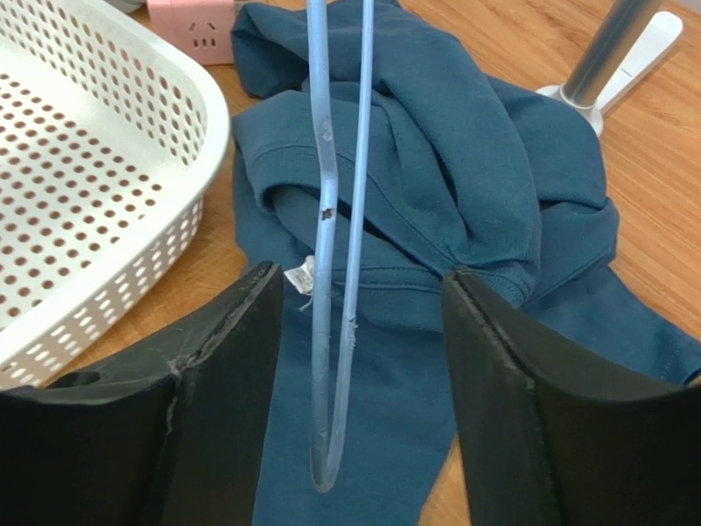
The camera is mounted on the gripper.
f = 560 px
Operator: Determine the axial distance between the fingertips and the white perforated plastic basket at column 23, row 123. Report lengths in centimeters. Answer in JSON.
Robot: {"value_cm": 20.5}
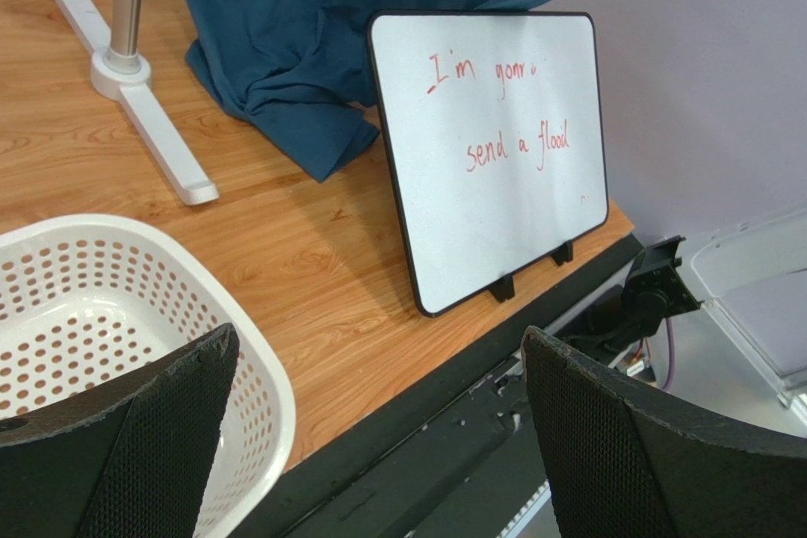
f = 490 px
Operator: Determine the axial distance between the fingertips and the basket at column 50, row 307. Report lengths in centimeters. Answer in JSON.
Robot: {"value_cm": 13.7}
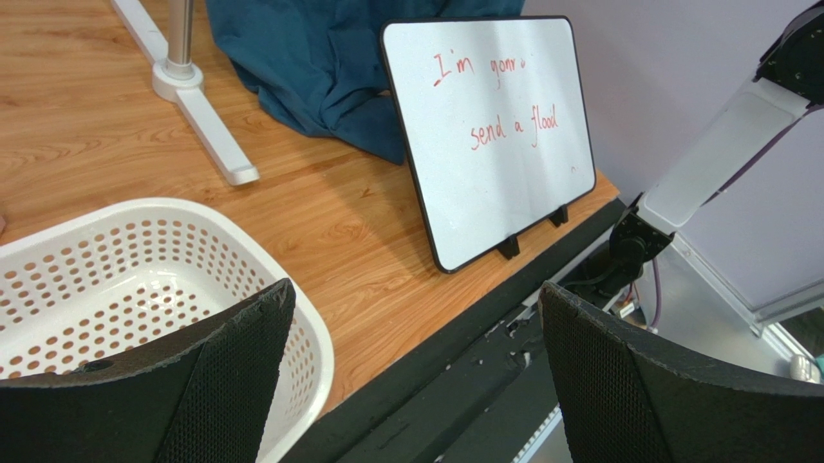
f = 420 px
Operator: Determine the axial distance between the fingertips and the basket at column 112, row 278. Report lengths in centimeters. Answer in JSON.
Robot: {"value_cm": 12.7}
